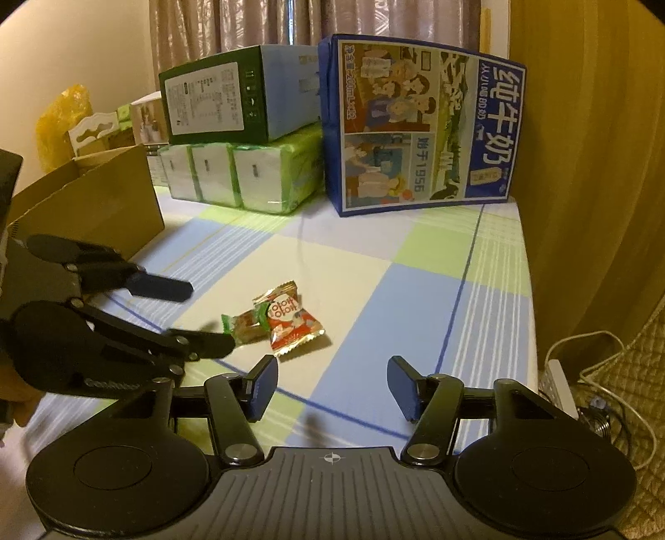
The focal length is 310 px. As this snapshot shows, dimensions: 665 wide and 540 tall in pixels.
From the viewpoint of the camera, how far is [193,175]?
1.384 ft

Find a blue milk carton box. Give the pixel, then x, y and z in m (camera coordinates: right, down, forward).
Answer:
(420,125), at (0.107, -0.196, 0.329)

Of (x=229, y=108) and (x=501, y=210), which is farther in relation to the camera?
(x=501, y=210)

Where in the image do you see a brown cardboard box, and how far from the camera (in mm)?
[96,208], 270 mm

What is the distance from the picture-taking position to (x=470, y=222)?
38.0 centimetres

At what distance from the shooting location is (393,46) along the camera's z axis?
0.262 meters

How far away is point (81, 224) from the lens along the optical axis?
255mm

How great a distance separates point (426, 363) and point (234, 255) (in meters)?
0.233

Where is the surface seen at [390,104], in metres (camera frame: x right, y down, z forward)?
(0.068, -0.209, 0.308)

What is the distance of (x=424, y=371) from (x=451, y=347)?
33mm

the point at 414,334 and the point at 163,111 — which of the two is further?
the point at 163,111

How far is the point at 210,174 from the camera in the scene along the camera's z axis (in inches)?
16.03

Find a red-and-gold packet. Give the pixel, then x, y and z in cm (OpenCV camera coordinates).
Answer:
(291, 322), at (-3.0, 2.7, 23.5)

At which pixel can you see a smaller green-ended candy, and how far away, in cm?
(245, 324), 23.6 cm

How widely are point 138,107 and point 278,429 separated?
0.585 meters

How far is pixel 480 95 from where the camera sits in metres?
0.312

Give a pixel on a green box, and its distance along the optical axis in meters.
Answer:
(216, 100), 0.329 meters

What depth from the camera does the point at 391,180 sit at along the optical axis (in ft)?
1.216

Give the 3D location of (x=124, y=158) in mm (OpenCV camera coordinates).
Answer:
(-249, -156, 291)

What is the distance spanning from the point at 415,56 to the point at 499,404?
1.182 feet

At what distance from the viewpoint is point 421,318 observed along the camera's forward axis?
0.254 m

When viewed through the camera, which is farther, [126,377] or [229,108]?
[229,108]
